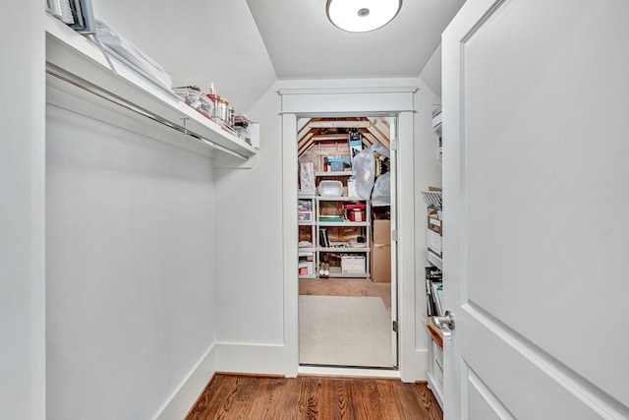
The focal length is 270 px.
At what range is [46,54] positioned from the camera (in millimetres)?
574

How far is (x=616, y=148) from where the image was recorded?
1.40ft

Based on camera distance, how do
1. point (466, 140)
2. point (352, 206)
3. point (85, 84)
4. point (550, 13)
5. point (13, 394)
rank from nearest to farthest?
point (13, 394) → point (550, 13) → point (85, 84) → point (466, 140) → point (352, 206)

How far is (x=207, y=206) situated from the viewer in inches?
74.9

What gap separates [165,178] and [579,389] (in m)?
1.59

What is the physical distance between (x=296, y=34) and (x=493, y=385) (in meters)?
1.67

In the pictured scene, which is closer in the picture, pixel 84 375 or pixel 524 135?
pixel 524 135

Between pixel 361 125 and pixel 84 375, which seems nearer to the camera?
pixel 84 375

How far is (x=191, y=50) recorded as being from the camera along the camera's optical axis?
45.6 inches

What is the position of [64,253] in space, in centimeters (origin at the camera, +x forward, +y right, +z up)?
(86, -79, -14)

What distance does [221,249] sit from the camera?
2016 millimetres

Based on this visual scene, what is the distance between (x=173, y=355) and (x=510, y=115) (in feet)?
5.79

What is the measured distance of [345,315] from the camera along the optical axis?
293 centimetres

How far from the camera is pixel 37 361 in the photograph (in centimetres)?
45

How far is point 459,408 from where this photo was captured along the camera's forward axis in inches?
34.1

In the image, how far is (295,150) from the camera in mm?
1986

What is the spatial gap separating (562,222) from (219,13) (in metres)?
1.32

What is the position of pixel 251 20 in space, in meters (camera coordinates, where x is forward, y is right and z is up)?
(1.29, -0.30, 0.89)

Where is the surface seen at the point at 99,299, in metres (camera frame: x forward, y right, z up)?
(0.99, -0.78, -0.32)

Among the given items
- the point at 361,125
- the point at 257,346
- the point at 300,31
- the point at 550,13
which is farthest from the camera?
the point at 361,125

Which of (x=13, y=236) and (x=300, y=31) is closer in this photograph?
(x=13, y=236)

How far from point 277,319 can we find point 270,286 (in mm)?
240

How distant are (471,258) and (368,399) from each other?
1.41 m
